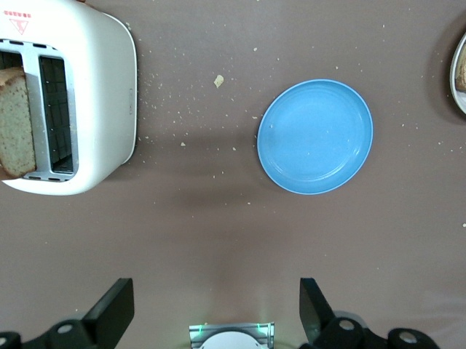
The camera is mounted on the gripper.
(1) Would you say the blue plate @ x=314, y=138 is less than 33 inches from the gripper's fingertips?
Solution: Yes
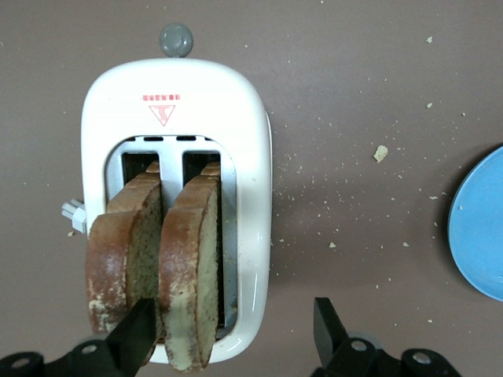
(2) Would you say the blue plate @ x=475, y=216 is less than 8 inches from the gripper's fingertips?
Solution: No
